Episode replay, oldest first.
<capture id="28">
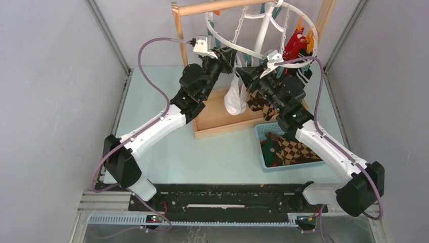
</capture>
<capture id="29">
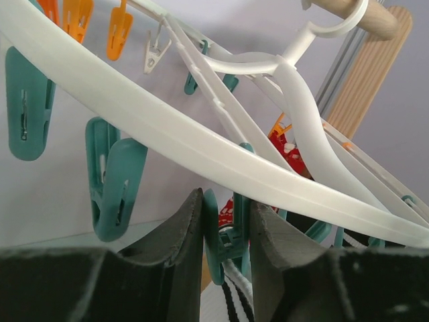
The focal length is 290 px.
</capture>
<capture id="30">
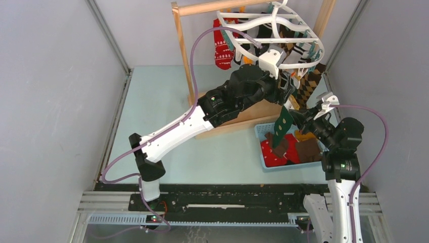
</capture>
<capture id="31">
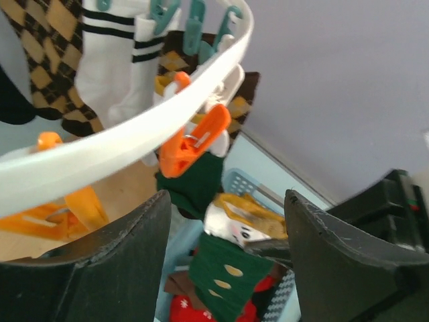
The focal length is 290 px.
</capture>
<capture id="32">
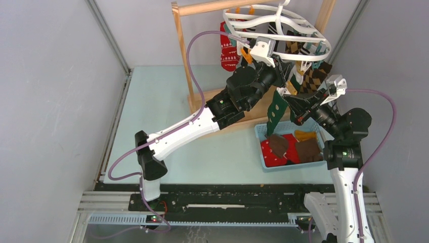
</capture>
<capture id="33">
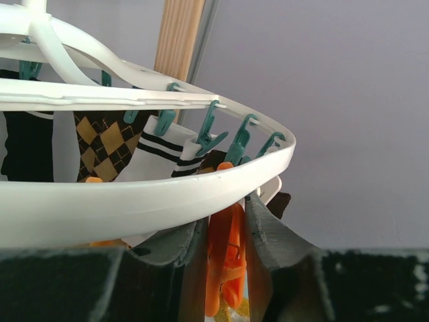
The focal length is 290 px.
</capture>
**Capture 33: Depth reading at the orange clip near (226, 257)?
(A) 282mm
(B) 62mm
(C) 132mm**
(C)

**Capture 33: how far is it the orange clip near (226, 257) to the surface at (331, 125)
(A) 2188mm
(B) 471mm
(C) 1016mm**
(B)

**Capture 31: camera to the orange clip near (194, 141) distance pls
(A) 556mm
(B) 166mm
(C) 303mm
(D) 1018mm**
(B)

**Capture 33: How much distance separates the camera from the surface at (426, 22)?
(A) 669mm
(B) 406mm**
(B)

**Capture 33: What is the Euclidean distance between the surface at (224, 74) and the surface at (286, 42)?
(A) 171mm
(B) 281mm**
(A)

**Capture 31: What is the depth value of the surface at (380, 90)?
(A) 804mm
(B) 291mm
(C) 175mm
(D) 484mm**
(D)

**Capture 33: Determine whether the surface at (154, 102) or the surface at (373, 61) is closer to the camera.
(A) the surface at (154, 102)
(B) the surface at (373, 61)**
(A)

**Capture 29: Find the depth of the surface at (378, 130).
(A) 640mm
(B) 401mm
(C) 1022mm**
(A)

